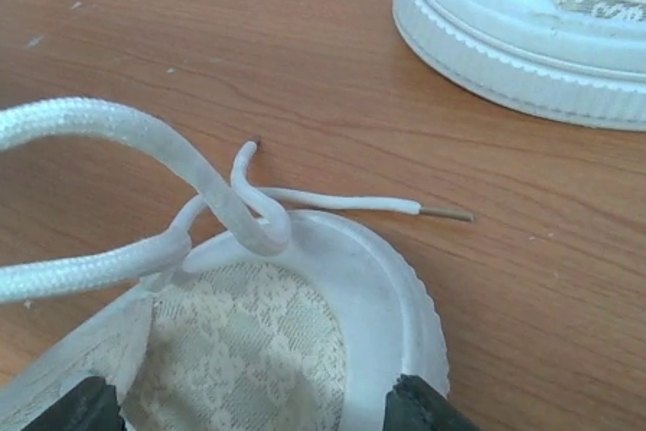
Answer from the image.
Considering only down and up in the image, which one brings the gripper closer to the shoe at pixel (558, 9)? Answer: Up
If you had to move the shoe by hand to line it up with the gripper, which sideways direction in the image would you move it? Answer: Left
Is the ribbed sole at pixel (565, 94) currently to the right of your hand? Write 1 for yes and 0 for no. Answer: 1
If the ribbed sole were slid to the shoe, which way would it move in the image, down or up? Answer: Up
Would the fingertips undershoot the level of the shoe were the gripper moved 3 inches forward along its axis? Write 1 for yes and 0 for no. Answer: 1
